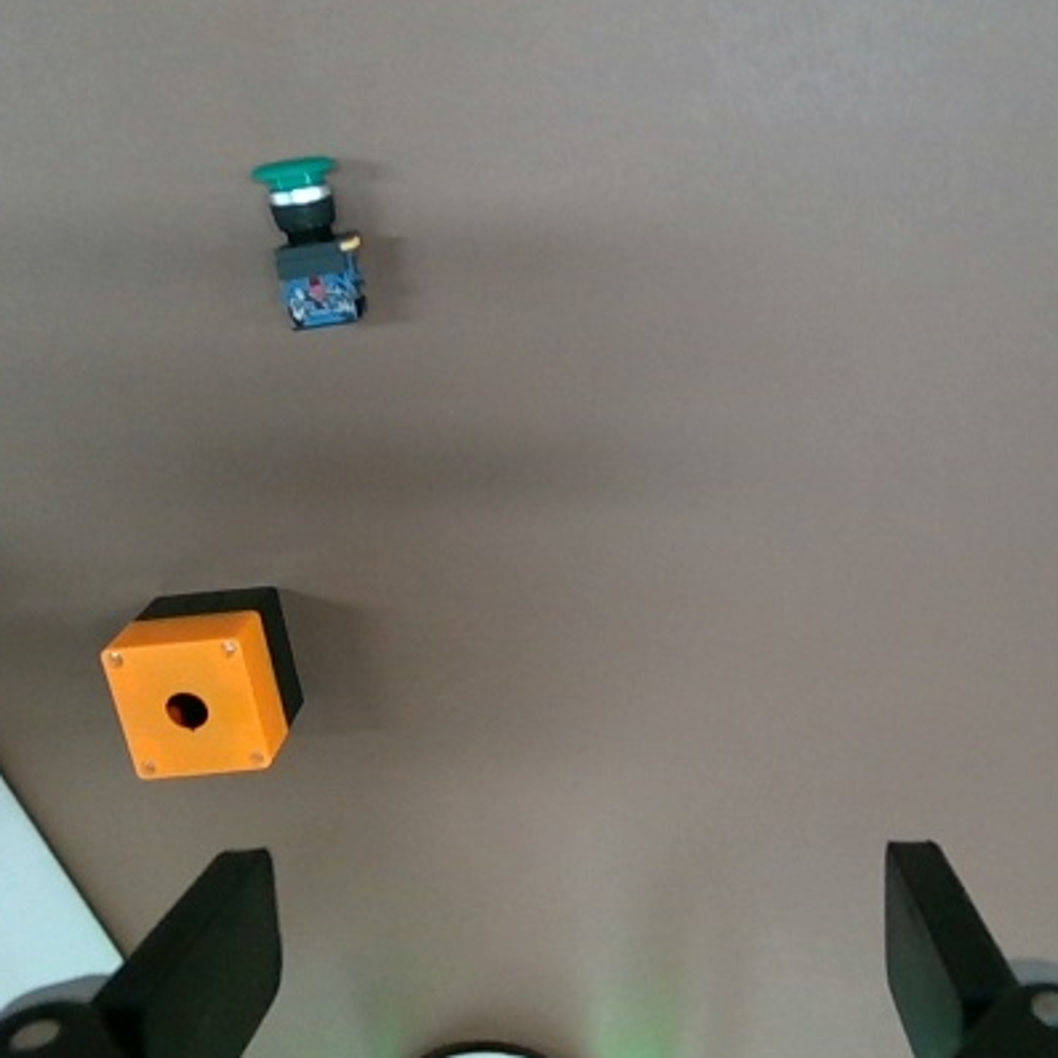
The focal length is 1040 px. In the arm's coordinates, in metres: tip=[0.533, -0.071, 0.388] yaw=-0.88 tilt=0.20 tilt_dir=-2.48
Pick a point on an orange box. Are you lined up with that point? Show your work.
Orange box: at (203, 683)
Where the gripper would land: (627, 363)
Offset right in the image ≈ -0.216 m
Offset up in the image ≈ -0.150 m
Image right, in the arm's axes = (cos(yaw), sin(yaw)) = (cos(-0.88), sin(-0.88)) = (0.637, -0.771)
Image up, in the arm's axes = (-sin(yaw), cos(yaw)) = (0.771, 0.637)
Move = offset right * image right + offset up * image up = -0.216 * (0.637, -0.771) + (-0.150) * (0.771, 0.637) = (-0.253, 0.071) m
Target = tip + move = (0.533, -0.071) + (-0.253, 0.071) = (0.280, 0.000) m
Length of the move = sqrt((-0.253)^2 + 0.071^2) = 0.263 m
Lined up (within 0.02 m)? 0.263 >= 0.02, so no
